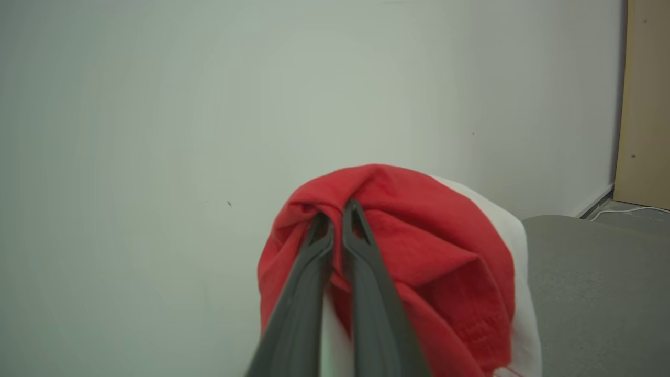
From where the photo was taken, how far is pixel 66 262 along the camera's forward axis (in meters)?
0.31

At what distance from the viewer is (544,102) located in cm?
70.7

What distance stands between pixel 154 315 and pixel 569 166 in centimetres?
117.0

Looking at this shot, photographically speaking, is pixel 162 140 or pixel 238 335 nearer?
pixel 162 140

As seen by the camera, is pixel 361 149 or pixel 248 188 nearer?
pixel 248 188

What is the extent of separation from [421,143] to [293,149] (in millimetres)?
284

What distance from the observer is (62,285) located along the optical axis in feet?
1.01

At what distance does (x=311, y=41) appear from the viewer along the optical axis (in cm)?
41.4

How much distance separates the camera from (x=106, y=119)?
12.24 inches

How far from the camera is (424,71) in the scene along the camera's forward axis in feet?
1.70

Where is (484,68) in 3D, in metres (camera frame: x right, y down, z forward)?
(0.353, -0.311, 0.588)

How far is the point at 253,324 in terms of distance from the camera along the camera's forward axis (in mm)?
432

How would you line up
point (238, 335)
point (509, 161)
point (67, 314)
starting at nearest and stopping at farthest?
1. point (67, 314)
2. point (238, 335)
3. point (509, 161)

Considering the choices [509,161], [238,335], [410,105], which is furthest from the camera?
[509,161]

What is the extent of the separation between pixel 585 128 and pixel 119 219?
4.209 feet

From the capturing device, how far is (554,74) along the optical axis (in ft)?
2.32

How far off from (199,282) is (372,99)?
0.43 metres

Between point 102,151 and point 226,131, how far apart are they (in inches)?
6.07

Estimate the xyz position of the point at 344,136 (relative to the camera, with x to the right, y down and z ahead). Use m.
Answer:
(0.017, -0.115, 0.463)

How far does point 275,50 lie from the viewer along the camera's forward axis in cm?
39.1

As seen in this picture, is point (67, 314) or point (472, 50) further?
point (472, 50)

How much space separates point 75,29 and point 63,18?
17 mm

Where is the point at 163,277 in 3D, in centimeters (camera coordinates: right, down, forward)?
(-24.8, 11.2, 36.0)
